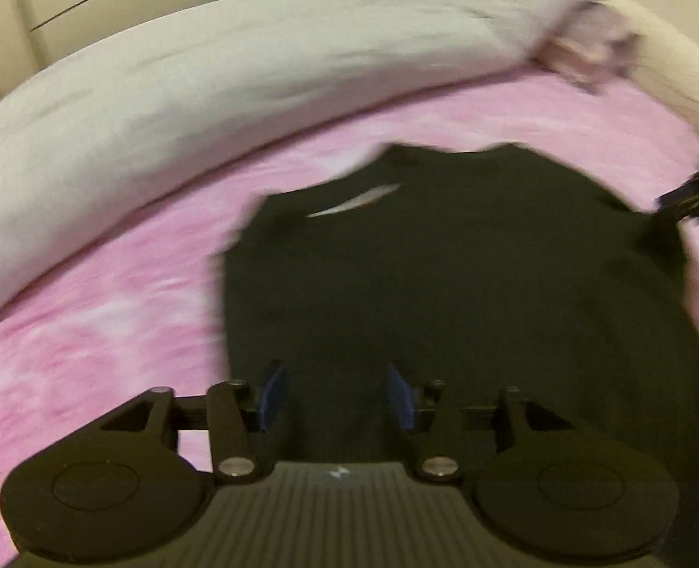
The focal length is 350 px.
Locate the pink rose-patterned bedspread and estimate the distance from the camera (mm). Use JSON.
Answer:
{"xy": [113, 322], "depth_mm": 254}

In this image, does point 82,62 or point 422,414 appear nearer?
point 422,414

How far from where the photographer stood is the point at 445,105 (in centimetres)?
43.7

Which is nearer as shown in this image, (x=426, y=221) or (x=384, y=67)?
(x=426, y=221)

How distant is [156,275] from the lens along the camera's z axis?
279 millimetres

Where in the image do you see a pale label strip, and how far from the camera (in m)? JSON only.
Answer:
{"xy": [355, 201], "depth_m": 0.296}

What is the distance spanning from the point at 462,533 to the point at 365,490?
0.021m

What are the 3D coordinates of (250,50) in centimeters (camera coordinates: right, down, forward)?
(-10.5, -25.4, 30.4)

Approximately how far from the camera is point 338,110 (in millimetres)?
370

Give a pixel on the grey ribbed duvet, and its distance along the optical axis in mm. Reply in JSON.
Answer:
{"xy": [183, 94], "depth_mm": 276}

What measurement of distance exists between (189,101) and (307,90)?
126mm

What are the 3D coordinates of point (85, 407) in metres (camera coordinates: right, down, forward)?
(-0.216, 0.102, 0.212)

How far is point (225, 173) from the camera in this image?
0.344 metres

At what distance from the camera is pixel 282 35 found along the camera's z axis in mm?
324

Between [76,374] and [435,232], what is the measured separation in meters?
0.333

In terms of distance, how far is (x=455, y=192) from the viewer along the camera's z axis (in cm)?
30.3

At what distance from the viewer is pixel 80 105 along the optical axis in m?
0.250

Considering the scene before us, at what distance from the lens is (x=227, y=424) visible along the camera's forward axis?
0.082m

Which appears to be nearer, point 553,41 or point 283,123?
point 283,123

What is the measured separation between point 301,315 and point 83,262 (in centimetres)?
25.3
